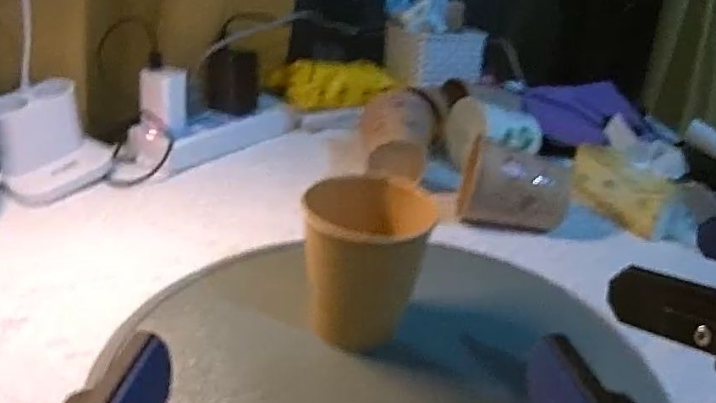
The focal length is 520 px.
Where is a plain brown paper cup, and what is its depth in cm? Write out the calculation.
Location: (520, 190)
Opposite edges: (507, 226), (525, 153)
Size in the image = sqrt((525 - 507)**2 + (226 - 153)**2) = 75 px
Actual size ~ 6.0 cm
Depth = focal length * actual size / size in the image = 520 * 6.0 / 75 = 41.6 cm
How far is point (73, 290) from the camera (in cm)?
29.3
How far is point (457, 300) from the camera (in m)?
0.323
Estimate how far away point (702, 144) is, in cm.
52.5
